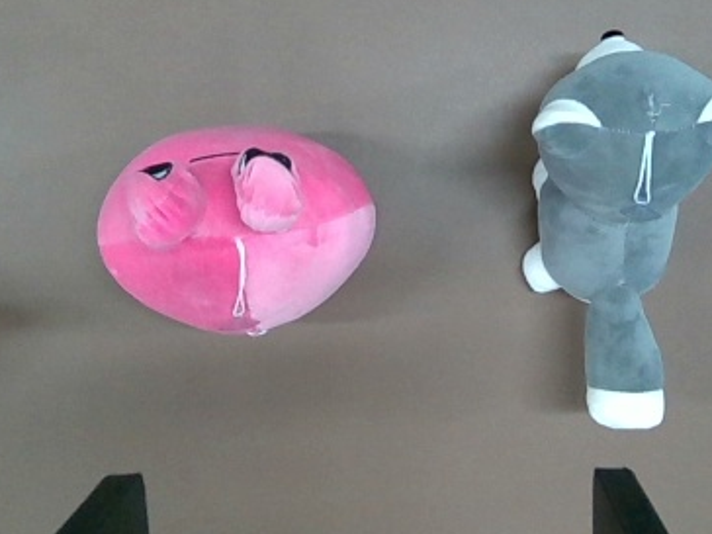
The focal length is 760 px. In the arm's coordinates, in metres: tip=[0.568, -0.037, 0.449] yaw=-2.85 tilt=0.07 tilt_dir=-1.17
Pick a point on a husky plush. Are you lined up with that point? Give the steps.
Husky plush: at (626, 198)
Where the gripper would land: (408, 257)
Error right in the image: about 0.141 m
Error up in the image: about 0.050 m
Image right, in the arm's axes = (cos(yaw), sin(yaw)) = (cos(-2.85), sin(-2.85)) = (-0.958, -0.287)
Image up, in the arm's axes = (-sin(yaw), cos(yaw)) = (0.287, -0.958)
Move = error right * image right + error up * image up = 0.141 * (-0.958, -0.287) + 0.050 * (0.287, -0.958) = (-0.121, -0.088) m
Target = tip + move = (0.568, -0.037) + (-0.121, -0.088) = (0.447, -0.125) m
Distance to move = sqrt((-0.121)^2 + (-0.088)^2) = 0.150 m
Lined up (within 0.02 m)? 0.150 >= 0.02, so no
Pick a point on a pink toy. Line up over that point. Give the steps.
Pink toy: at (237, 229)
Where the gripper would land: (408, 257)
Error right in the image: about -0.100 m
Error up in the image: about 0.036 m
Image right, in the arm's axes = (cos(yaw), sin(yaw)) = (cos(-2.85), sin(-2.85)) = (-0.958, -0.287)
Image up, in the arm's axes = (-sin(yaw), cos(yaw)) = (0.287, -0.958)
Move = error right * image right + error up * image up = -0.100 * (-0.958, -0.287) + 0.036 * (0.287, -0.958) = (0.106, -0.006) m
Target = tip + move = (0.568, -0.037) + (0.106, -0.006) = (0.674, -0.043) m
Distance to move = sqrt(0.106^2 + (-0.006)^2) = 0.106 m
Lined up to begin with (within 0.02 m)? 0.106 >= 0.02, so no
